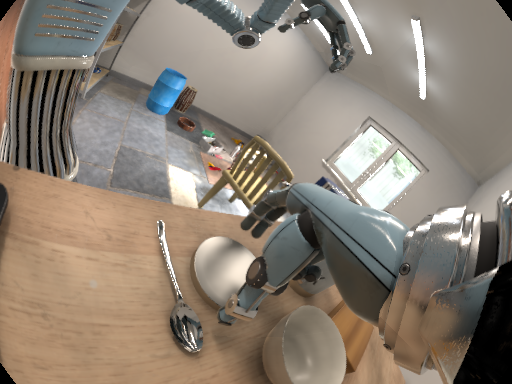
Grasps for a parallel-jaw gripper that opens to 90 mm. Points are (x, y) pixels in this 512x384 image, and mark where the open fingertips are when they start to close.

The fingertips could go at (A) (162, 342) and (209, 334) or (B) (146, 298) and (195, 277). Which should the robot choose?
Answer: A

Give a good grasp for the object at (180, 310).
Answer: [[159, 292], [186, 290]]

